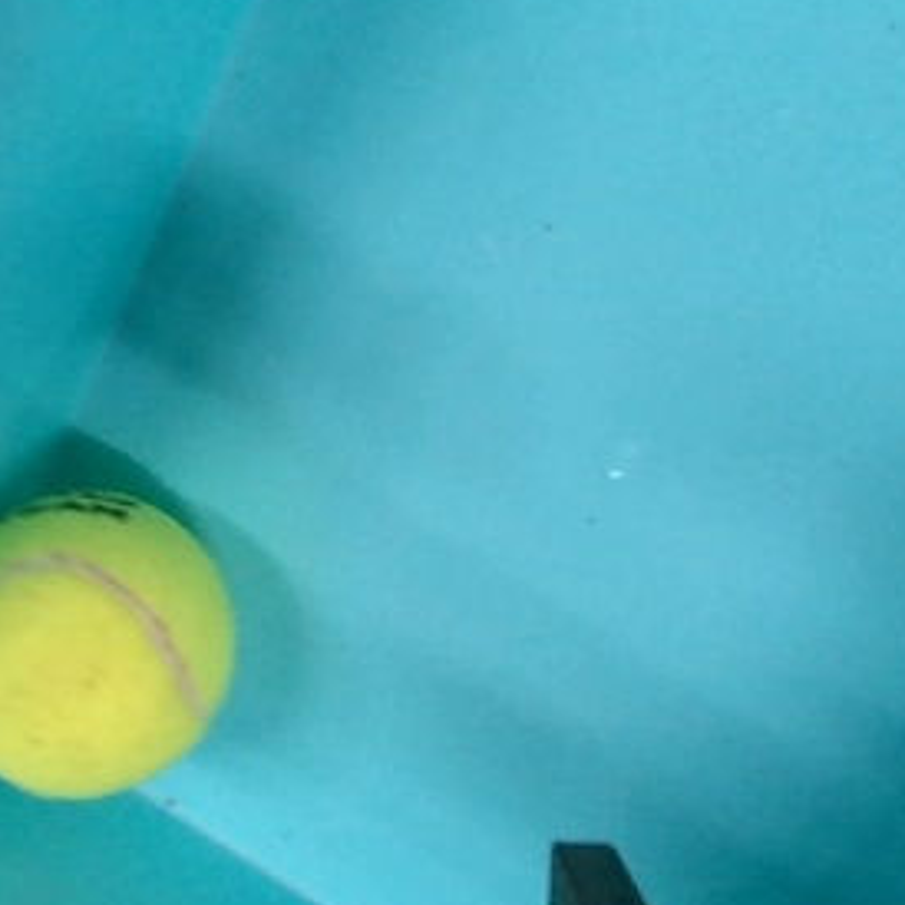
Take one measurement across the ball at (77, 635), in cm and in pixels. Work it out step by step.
Physical span ~ 6.4 cm
Edge pixels: (22, 510), (141, 782)
Apparent span = sqrt((141 - 22)**2 + (782 - 510)**2) = 297 px
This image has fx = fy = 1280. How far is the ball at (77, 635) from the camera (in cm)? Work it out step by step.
Distance = focal length * physical span / apparent span = 1280 * 6.4 / 297 = 27.6 cm
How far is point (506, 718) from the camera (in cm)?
29.6
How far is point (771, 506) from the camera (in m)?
0.259
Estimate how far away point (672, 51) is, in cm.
23.4
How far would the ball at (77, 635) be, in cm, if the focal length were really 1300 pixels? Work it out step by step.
Distance = focal length * physical span / apparent span = 1300 * 6.4 / 297 = 28.0 cm
